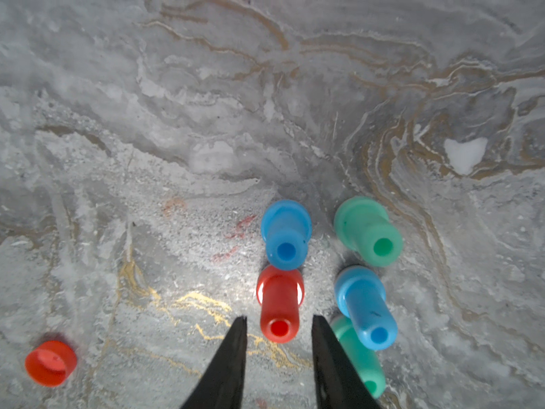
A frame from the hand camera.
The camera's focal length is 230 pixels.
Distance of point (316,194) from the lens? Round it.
Point (316,194) has a depth from the camera of 5 inches.

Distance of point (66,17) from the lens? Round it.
Point (66,17) has a depth from the camera of 4 inches.

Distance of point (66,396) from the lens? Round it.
Point (66,396) has a depth from the camera of 7 inches.

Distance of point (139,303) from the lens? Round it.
Point (139,303) has a depth from the camera of 6 inches.

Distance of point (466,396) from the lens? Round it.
Point (466,396) has a depth from the camera of 6 inches.

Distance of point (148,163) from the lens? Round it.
Point (148,163) has a depth from the camera of 5 inches.

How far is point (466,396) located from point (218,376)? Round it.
The distance separating point (466,396) and point (218,376) is roughly 7 inches.

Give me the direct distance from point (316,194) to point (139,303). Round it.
Between point (316,194) and point (139,303), the distance is 5 inches.

